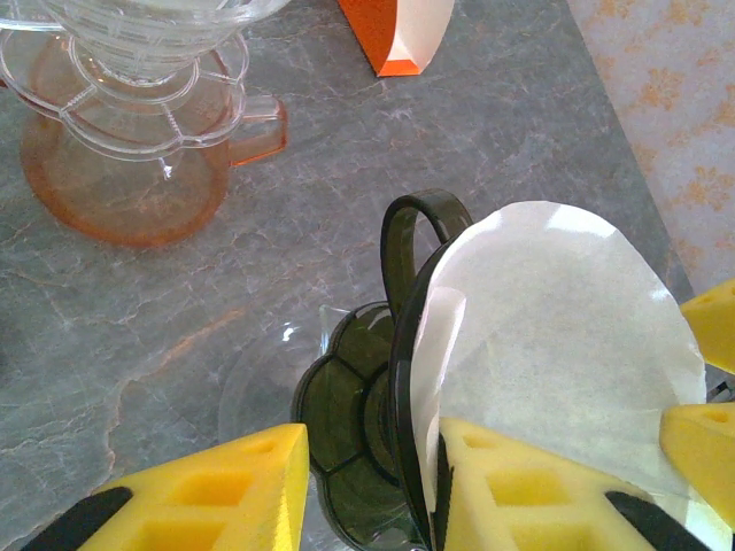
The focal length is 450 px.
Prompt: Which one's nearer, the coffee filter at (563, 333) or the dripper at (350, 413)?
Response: The coffee filter

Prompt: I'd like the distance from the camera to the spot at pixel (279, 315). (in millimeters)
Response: 284 mm

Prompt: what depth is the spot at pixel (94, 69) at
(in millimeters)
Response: 177 mm

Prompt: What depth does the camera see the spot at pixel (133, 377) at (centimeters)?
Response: 23.6 cm

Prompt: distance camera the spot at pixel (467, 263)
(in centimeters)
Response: 11.0 cm

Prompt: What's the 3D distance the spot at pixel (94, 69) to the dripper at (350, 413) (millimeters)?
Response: 167 mm

